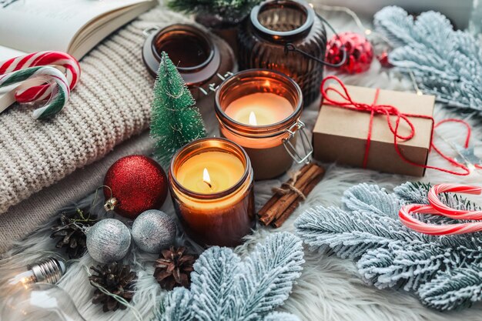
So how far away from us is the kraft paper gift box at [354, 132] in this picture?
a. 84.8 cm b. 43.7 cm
a.
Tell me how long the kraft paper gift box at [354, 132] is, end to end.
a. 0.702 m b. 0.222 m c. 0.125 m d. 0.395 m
c.
